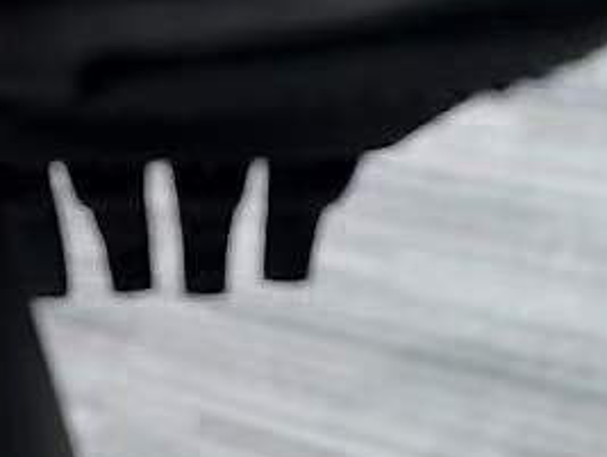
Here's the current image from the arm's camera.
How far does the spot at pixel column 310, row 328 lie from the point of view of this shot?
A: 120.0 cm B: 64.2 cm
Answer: B
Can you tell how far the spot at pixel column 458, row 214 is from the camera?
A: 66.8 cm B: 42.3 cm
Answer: A
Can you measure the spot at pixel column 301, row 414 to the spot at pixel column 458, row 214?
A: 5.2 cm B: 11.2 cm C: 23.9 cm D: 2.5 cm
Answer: C
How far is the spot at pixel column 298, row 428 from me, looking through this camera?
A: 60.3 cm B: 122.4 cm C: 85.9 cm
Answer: A
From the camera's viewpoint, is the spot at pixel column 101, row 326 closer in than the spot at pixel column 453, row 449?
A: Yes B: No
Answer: B
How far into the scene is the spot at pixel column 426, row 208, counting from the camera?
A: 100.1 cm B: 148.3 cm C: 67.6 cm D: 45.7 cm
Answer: C
